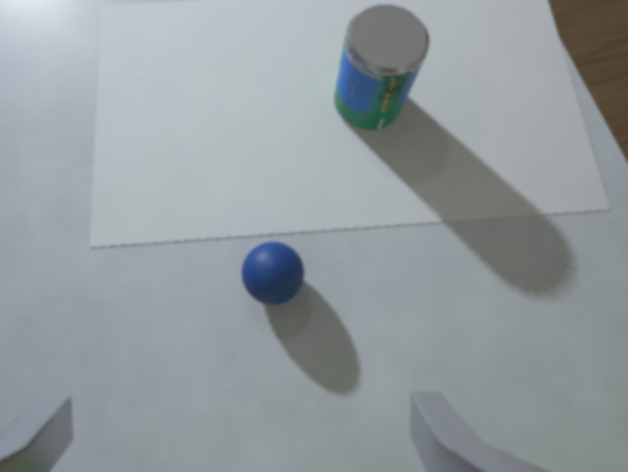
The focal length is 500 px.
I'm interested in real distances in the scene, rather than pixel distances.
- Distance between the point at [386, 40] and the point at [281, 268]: 21.7 cm
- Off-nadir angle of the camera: 16 degrees
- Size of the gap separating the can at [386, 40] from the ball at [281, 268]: 15.1 cm
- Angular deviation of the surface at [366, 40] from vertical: 90 degrees
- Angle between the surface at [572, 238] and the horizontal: 0 degrees
